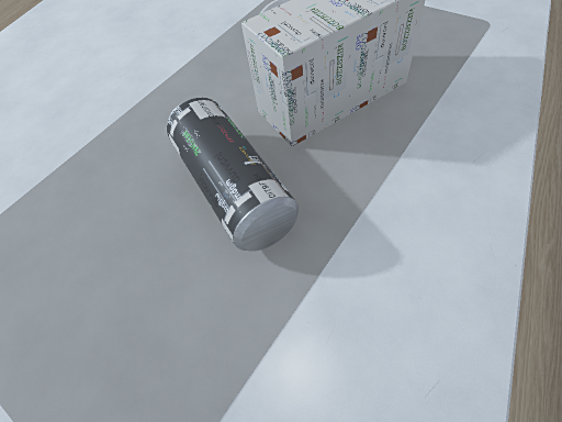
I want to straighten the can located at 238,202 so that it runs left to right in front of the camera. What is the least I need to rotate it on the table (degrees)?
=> 59
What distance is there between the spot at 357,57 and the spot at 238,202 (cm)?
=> 16.0
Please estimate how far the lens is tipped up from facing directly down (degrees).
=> 33
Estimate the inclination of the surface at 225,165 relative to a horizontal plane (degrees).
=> 10
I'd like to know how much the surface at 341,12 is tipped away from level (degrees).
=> 0
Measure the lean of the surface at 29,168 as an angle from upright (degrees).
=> 90
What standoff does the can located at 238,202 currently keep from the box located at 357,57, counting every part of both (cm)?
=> 3.7
